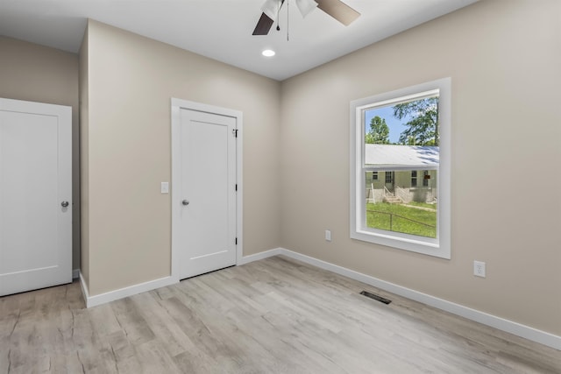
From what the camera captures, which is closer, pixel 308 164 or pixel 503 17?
pixel 503 17

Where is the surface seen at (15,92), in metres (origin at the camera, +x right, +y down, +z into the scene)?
(-2.88, -1.03, 2.95)

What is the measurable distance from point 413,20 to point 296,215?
2.72 m

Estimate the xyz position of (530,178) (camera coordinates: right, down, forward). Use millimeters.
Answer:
(1924, -67, 2088)

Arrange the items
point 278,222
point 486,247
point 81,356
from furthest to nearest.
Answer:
point 278,222, point 486,247, point 81,356

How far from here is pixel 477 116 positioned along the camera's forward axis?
2334 mm

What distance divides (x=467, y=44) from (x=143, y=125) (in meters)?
3.22

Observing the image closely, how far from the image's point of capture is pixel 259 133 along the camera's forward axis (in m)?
4.03

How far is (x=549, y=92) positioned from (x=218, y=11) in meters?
2.76

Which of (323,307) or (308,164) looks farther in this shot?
(308,164)

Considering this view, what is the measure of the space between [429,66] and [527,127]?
3.30 feet

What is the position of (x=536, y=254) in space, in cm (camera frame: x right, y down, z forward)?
(195, 52, 207)

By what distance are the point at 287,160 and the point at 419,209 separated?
6.60 feet

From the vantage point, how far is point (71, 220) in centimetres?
318

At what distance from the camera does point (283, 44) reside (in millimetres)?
3094

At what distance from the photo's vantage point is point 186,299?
109 inches

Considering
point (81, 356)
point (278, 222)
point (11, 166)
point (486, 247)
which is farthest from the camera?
point (278, 222)

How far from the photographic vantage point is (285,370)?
5.87 feet

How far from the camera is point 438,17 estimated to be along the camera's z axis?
2547 millimetres

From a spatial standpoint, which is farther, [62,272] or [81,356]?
[62,272]

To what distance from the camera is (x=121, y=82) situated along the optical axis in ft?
9.16

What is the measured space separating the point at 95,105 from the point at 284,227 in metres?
2.87

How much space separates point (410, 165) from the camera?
2.89m
